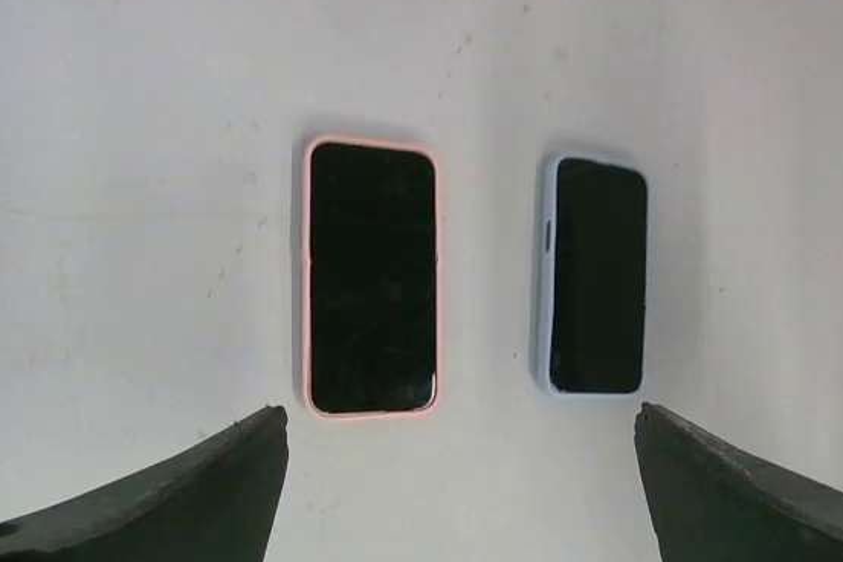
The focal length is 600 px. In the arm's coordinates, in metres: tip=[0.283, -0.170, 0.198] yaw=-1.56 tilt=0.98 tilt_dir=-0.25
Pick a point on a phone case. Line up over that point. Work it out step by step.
Phone case: pixel (321, 139)
Spot straight below the gripper: (344, 401)
Gap right in the picture: about -0.012 m
Gap up in the picture: about 0.140 m
Picture right, in the arm's axes = (cos(yaw), sin(yaw)) = (cos(-1.56), sin(-1.56)) = (0.011, -1.000)
Picture up, in the arm's axes = (-sin(yaw), cos(yaw)) = (1.000, 0.011)
Move = gap right * picture right + gap up * picture up = -0.012 * (0.011, -1.000) + 0.140 * (1.000, 0.011) = (0.140, 0.014) m
Target = tip + move = (0.283, -0.170) + (0.140, 0.014) = (0.423, -0.156) m
Distance to move = sqrt(0.140^2 + 0.014^2) = 0.141 m
Lined up to begin with (within 0.02 m)? 0.141 >= 0.02, so no
